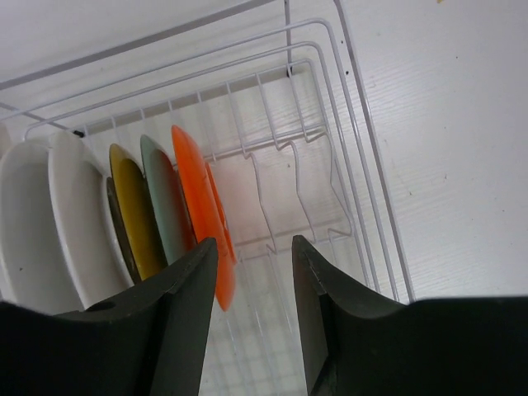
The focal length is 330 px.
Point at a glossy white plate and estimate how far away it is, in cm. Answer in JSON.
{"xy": [35, 280], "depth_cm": 18.1}
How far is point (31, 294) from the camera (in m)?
0.18
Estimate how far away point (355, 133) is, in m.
0.32
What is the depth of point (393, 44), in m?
0.31
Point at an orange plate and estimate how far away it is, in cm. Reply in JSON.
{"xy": [206, 210], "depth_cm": 20.1}
